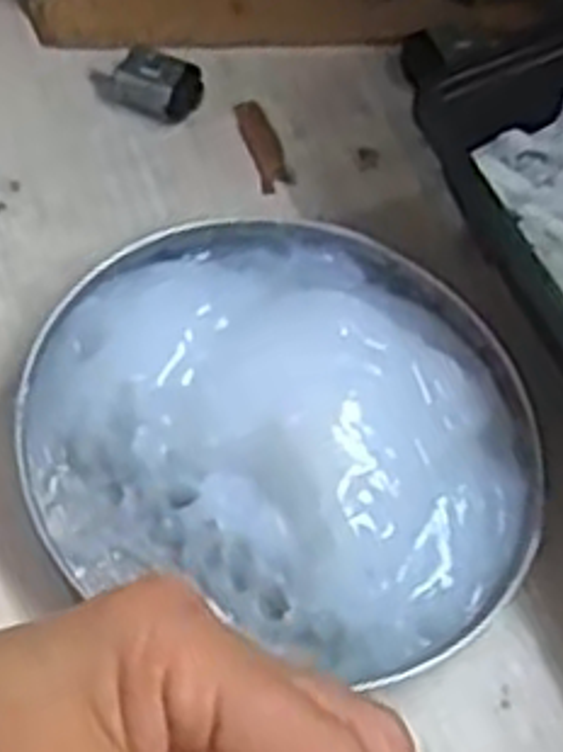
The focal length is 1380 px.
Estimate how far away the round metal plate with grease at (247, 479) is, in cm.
39.5
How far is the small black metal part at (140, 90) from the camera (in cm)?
45.7
